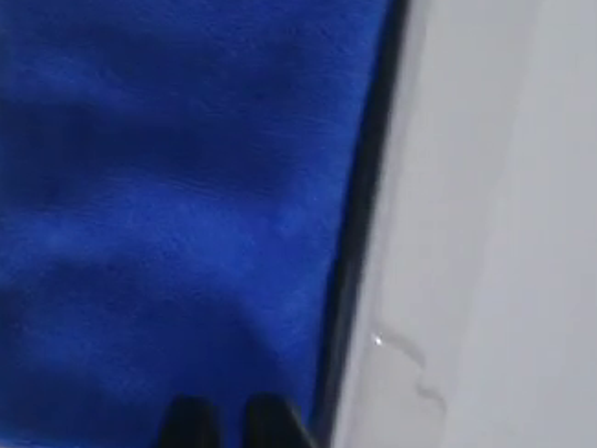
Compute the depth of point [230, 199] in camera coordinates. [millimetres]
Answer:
192
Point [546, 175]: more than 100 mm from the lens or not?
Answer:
yes
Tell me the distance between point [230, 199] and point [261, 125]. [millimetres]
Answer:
17
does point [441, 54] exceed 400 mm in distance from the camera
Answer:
no
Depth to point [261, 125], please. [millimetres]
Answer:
188
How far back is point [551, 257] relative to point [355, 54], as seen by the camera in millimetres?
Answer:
54
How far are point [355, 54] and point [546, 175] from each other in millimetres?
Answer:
73
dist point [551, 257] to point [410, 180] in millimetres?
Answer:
44
